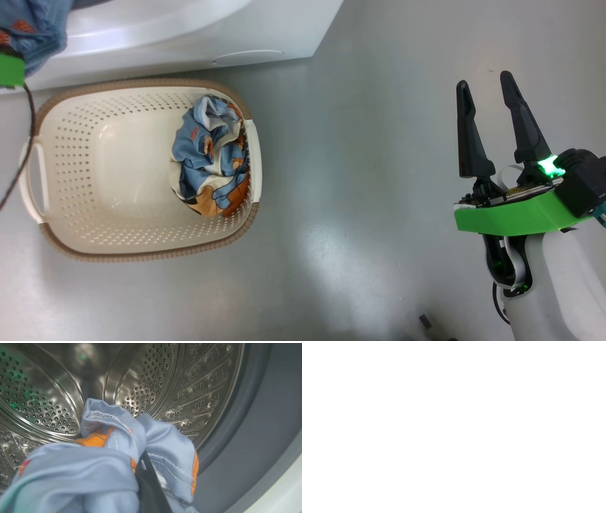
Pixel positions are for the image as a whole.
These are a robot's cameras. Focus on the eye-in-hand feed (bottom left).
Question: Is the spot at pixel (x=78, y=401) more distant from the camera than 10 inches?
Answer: Yep

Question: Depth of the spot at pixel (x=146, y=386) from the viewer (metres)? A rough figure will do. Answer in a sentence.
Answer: The spot at pixel (x=146, y=386) sits 0.40 metres from the camera.

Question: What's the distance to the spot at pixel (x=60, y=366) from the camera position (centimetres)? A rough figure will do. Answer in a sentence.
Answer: In camera coordinates, the spot at pixel (x=60, y=366) has a depth of 32 centimetres.

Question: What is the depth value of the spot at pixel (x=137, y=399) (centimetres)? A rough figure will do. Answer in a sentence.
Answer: The spot at pixel (x=137, y=399) has a depth from the camera of 41 centimetres.

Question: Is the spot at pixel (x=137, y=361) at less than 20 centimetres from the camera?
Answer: Nope

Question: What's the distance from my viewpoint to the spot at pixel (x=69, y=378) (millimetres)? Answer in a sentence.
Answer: Measured from the camera, the spot at pixel (x=69, y=378) is 334 millimetres away.

